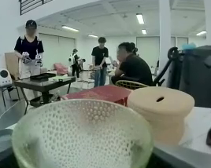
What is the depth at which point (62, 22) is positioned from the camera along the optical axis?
4.549 meters

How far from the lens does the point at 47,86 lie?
3.737ft

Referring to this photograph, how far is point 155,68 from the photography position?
21.087 ft

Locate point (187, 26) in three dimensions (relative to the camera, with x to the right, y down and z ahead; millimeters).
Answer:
(3733, -2461, 4597)

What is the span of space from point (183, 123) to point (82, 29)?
20.016 ft

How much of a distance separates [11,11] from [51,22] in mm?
1857

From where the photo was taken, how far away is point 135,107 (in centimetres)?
26.2

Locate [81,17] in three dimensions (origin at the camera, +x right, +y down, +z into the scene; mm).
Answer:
(-862, -2597, 4173)

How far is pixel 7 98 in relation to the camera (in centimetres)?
235.4

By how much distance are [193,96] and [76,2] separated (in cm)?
337.1

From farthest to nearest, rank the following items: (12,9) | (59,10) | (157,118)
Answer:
(12,9) > (59,10) > (157,118)

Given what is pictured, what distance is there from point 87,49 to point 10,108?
5.682m

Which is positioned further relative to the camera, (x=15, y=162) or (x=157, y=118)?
(x=157, y=118)

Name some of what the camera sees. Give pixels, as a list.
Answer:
- cup (81, 155)

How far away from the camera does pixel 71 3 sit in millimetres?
2889

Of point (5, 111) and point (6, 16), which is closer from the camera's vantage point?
point (5, 111)

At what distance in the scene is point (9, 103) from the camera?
7.015 feet

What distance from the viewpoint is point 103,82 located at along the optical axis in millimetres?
3621
